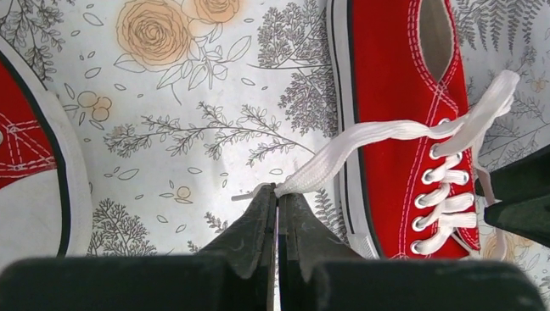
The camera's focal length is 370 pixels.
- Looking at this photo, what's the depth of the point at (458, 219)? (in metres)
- 0.229 m.
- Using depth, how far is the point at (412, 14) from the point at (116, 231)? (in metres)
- 0.200 m.
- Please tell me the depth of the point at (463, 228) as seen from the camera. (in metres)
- 0.234 m.
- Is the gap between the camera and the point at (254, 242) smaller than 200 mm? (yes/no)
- Yes.
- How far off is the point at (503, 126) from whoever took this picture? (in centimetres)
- 30.4 cm.
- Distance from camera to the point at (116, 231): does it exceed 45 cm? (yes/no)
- No.
